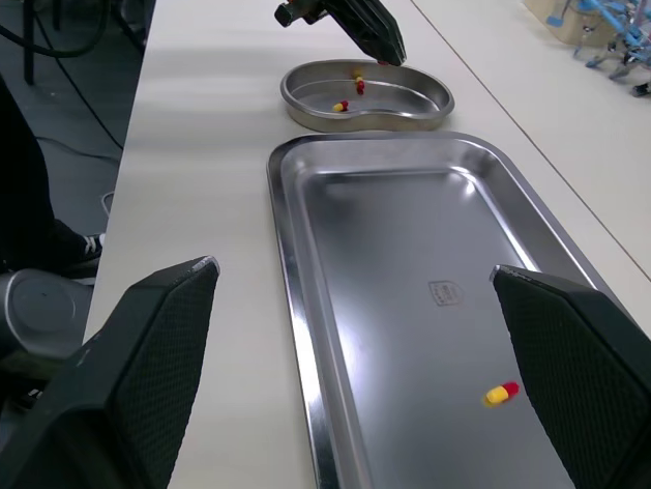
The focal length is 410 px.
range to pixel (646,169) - 40.7 cm
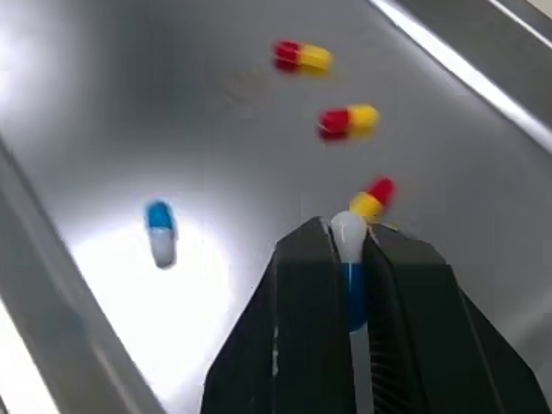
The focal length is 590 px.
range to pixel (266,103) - 22.8 cm
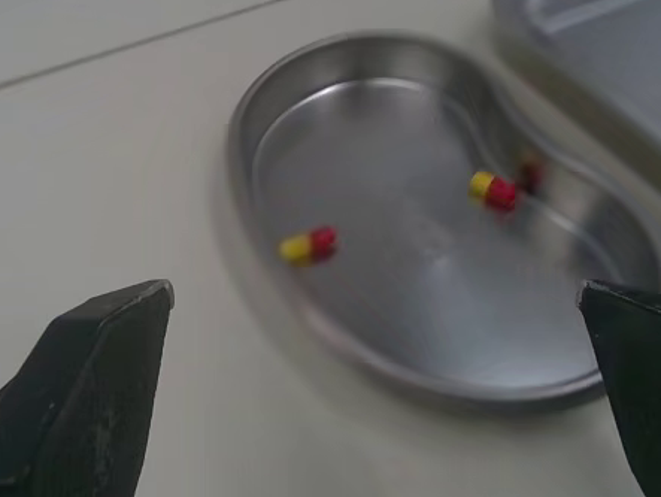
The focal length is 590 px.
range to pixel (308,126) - 23.7 cm
